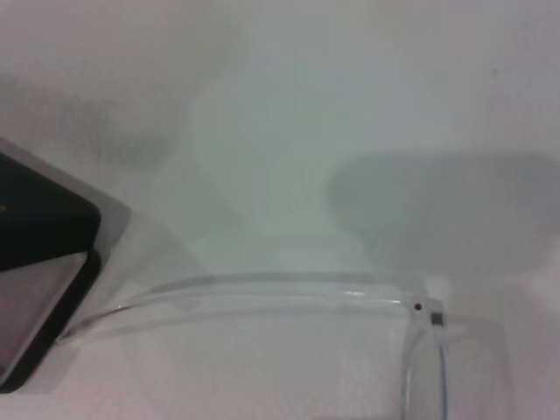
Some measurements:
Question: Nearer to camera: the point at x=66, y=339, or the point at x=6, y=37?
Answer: point at x=66, y=339

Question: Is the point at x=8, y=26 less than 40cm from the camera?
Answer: Yes.

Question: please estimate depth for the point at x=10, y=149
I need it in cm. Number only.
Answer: 23.4

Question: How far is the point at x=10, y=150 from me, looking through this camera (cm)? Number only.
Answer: 23.4

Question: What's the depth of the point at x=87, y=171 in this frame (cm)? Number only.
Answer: 23.0

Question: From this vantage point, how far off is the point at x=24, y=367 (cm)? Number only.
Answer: 20.0

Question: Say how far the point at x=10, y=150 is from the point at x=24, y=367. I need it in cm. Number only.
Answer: 9.4

